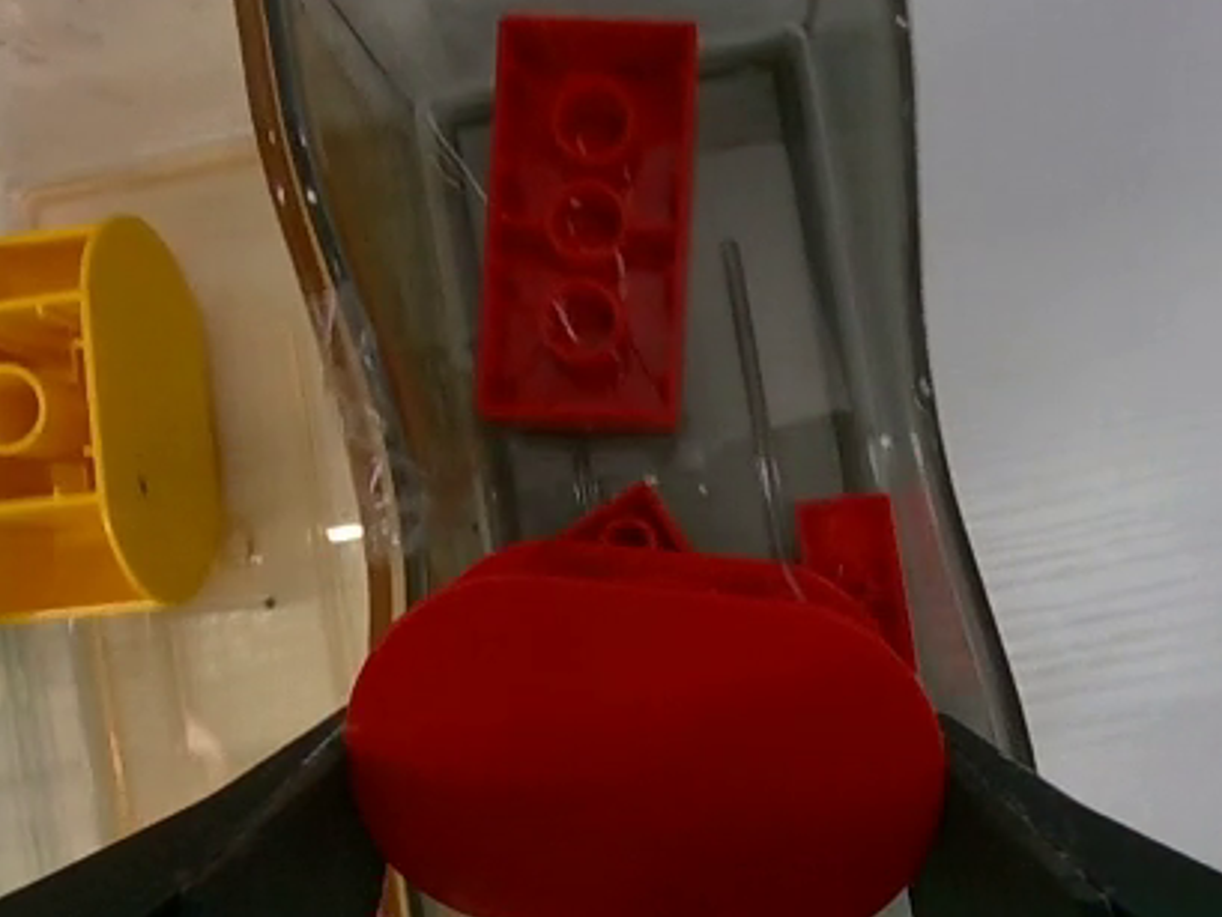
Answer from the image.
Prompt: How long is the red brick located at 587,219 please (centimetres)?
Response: around 6.4cm

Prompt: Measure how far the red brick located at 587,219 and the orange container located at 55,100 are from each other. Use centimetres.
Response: around 9.0cm

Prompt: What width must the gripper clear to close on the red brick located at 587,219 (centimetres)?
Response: around 3.1cm

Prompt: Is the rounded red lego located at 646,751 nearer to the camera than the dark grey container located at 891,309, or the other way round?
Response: the rounded red lego

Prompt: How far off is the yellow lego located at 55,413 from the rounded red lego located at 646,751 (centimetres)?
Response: around 11.0cm

